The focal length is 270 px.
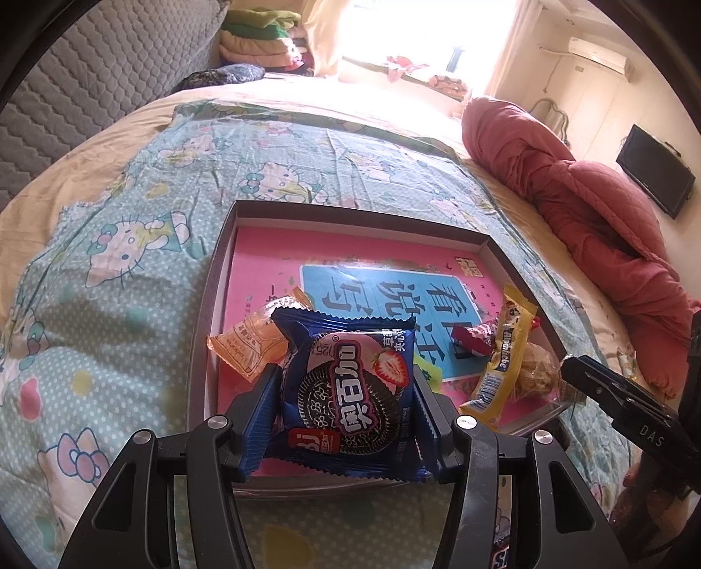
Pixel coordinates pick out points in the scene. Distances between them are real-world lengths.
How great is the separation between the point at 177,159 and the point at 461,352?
0.423 m

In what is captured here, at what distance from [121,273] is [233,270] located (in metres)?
0.096

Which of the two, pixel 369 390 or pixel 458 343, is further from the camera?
pixel 458 343

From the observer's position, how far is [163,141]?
1.031 feet

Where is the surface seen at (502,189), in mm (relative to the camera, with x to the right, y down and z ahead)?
(436, -307, 611)

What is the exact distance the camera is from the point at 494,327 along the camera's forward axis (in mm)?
198

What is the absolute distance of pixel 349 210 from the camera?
0.252 metres

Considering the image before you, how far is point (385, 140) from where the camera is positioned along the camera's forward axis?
0.537 m

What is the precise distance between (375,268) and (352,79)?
2.705 meters

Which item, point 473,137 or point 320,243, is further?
point 473,137

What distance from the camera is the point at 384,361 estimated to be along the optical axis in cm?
10.4

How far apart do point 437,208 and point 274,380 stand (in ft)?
1.209

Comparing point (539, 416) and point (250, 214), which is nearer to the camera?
point (539, 416)

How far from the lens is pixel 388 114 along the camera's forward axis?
80.2cm

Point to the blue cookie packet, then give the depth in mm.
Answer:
(350,389), 98 mm

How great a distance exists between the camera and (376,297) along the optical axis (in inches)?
8.70

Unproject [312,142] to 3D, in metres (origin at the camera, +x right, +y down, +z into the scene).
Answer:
(-0.057, -0.278, 0.418)

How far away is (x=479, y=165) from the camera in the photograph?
0.705 meters
